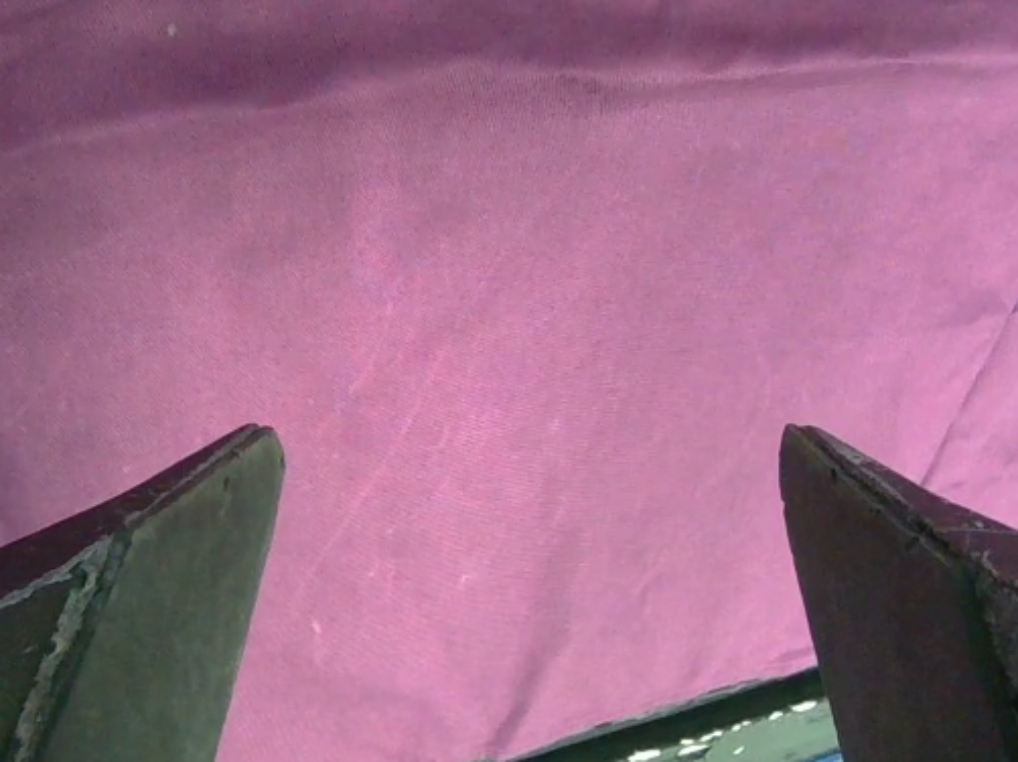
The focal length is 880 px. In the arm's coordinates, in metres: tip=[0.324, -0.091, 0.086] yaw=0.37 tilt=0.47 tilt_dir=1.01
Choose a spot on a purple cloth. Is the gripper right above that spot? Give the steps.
Purple cloth: at (532, 157)
Going straight down, the gripper lands at: (417, 253)
Gap right in the image ≈ 0.027 m
Gap up in the image ≈ 0.020 m
Image right, in the arm's axes = (cos(yaw), sin(yaw)) = (cos(0.37), sin(0.37)) = (0.932, 0.362)
Image up, in the arm's axes = (-sin(yaw), cos(yaw)) = (-0.362, 0.932)
Move = gap right × image right + gap up × image up = 0.027 × (0.932, 0.362) + 0.020 × (-0.362, 0.932) = (0.018, 0.028) m
New position = tip + move = (0.324, -0.091) + (0.018, 0.028) = (0.342, -0.063) m
Length of the move = √(0.018² + 0.028²) = 0.033 m
Lined up (within 0.02 m)? 0.033 ≥ 0.02, so no
